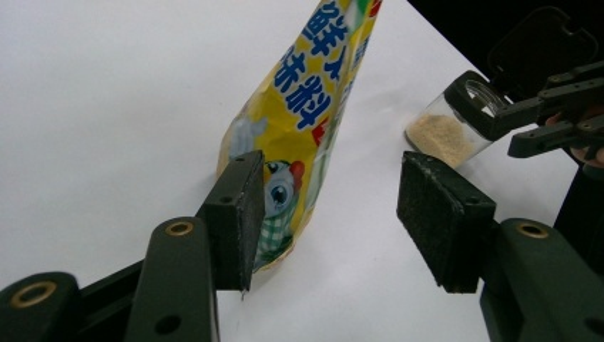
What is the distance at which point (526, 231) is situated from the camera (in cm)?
6.9

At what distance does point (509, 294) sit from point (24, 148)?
25.6cm

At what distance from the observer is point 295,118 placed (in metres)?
0.15

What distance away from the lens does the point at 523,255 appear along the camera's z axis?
0.201 ft

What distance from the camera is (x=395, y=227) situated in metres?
0.29

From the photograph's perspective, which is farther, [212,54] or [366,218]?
[212,54]

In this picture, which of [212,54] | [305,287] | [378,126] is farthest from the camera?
[378,126]

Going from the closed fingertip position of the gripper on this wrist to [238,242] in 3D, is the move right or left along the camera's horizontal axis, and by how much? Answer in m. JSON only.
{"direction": "left", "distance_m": 0.026}

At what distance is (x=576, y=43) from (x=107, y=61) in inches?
16.89

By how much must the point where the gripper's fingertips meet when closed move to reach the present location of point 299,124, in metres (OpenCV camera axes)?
(-0.011, -0.024, 0.036)

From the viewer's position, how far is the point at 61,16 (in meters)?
0.26

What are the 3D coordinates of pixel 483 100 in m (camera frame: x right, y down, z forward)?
(0.195, -0.076, 0.330)

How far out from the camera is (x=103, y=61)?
24.9 centimetres

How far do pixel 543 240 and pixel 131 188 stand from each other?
8.58 inches

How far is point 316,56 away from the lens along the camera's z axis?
5.67 inches

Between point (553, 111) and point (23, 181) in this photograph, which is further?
point (553, 111)

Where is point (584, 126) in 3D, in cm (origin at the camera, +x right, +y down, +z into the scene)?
(21.3, -3.4, 23.2)

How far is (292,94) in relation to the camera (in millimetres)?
151

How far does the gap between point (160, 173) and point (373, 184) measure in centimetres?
19.1

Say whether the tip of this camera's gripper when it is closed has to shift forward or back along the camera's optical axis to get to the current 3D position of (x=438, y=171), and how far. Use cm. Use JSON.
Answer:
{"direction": "back", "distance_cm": 2.2}

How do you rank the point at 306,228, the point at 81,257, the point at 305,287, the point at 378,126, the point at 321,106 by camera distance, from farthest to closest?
1. the point at 378,126
2. the point at 306,228
3. the point at 305,287
4. the point at 81,257
5. the point at 321,106

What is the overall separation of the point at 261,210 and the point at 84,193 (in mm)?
150

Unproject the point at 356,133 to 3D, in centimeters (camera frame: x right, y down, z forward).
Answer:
(5.9, -4.1, 33.3)

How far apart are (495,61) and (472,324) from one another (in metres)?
0.27

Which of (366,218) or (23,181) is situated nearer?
(23,181)

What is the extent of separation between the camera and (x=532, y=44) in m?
0.32

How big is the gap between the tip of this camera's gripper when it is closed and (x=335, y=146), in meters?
0.20
